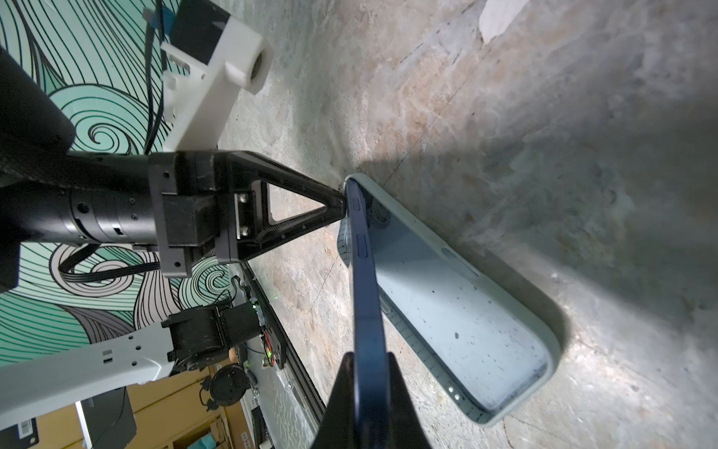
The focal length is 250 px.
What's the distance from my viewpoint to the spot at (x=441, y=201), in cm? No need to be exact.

About 14 cm from the camera.

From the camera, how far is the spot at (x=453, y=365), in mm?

Approximately 136 mm.

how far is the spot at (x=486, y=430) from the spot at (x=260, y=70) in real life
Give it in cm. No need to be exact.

roughly 24 cm

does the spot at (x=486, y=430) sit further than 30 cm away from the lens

No

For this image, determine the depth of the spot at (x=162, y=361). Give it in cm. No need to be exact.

The spot at (x=162, y=361) sits about 37 cm away.

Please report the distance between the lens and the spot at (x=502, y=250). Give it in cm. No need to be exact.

Depth: 11 cm.

